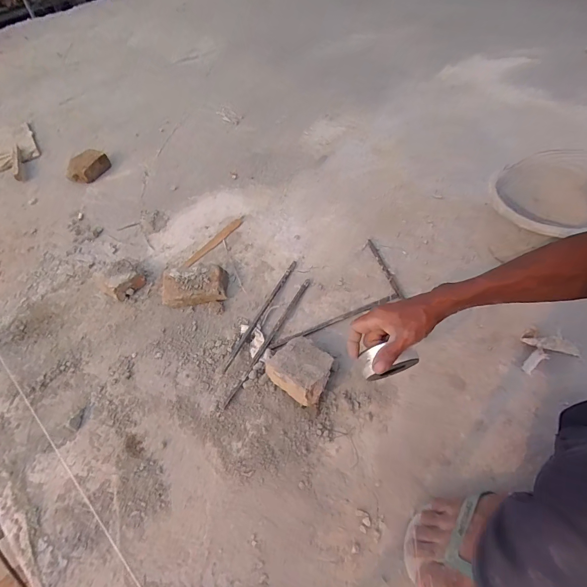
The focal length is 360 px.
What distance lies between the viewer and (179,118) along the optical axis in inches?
54.30

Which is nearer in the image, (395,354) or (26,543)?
(395,354)

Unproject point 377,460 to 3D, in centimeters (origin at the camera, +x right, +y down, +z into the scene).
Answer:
(14.5, 28.7, 61.3)

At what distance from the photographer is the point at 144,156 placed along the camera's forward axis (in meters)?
1.21

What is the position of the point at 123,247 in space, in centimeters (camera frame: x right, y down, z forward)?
(-46.0, -12.3, 96.7)

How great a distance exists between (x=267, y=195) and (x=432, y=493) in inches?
32.42

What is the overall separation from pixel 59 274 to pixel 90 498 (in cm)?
56.6

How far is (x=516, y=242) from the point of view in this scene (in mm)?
766

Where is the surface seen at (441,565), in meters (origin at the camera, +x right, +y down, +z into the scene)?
(0.208, 0.384, 0.505)

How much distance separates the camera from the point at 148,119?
138.2 centimetres

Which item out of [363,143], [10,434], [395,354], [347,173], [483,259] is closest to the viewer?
[395,354]

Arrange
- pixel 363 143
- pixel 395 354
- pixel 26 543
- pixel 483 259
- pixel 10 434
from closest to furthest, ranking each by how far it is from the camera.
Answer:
pixel 395 354 < pixel 26 543 < pixel 10 434 < pixel 483 259 < pixel 363 143

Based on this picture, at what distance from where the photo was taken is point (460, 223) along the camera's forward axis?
879 millimetres

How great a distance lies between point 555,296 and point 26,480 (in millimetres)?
890

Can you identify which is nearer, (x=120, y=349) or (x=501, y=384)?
(x=501, y=384)

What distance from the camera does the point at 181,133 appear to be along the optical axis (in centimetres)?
126.2

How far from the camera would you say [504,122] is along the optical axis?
1145 millimetres

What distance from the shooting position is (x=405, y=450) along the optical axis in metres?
0.62

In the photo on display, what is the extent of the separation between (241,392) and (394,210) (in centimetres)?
61.2

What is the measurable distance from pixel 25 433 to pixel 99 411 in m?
0.14

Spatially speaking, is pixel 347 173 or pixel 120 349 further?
pixel 347 173

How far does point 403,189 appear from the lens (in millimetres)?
996

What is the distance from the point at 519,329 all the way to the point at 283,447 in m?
0.52
